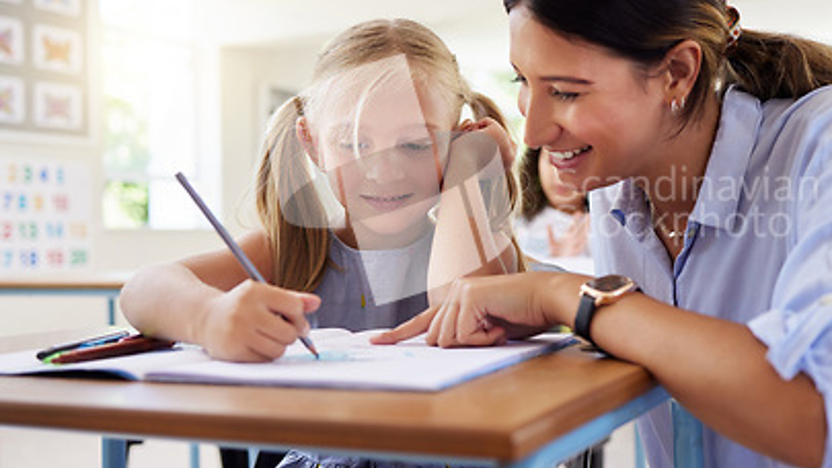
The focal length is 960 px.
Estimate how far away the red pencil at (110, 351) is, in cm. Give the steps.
Edges: (47, 361), (173, 341)
Real size parallel to the image plane ≈ 11.6 cm
Apparent size = √((173 − 47)² + (361 − 341)²) = 128 px
Distance = focal length × real size ÷ apparent size = 960 × 11.6 ÷ 128 = 87.0 cm
